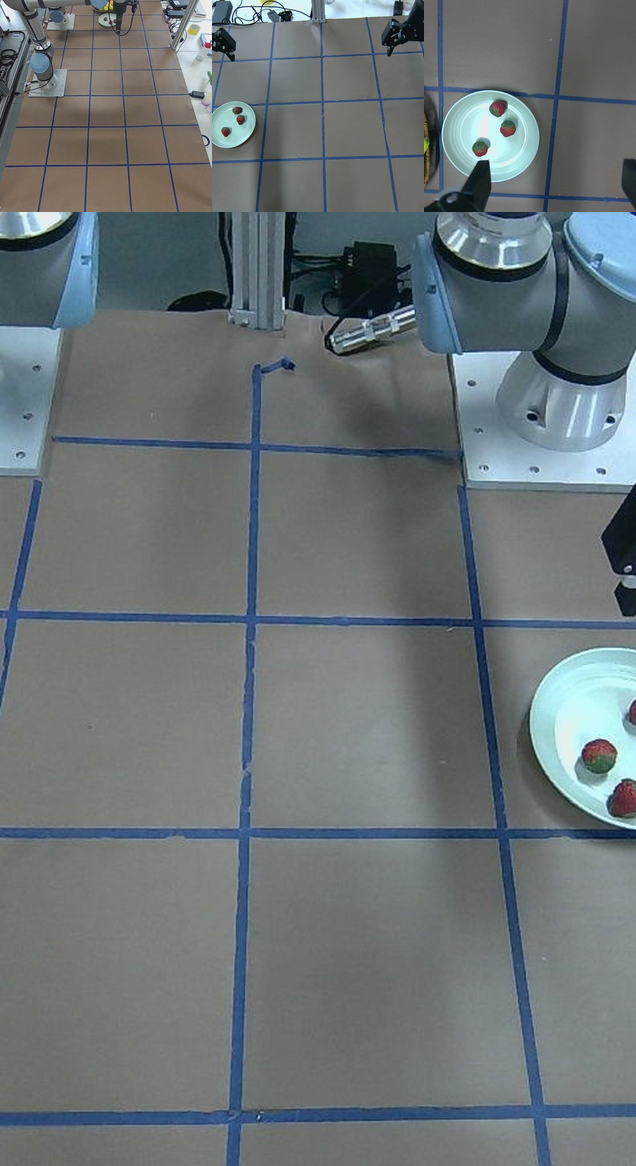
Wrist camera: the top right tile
Q1. Measure the width of the berries at [507, 128] from the image.
A1. about 3.1 cm

Q2. Tell me the distance from the viewpoint to the berries at [507, 128].
A2. about 43.9 cm

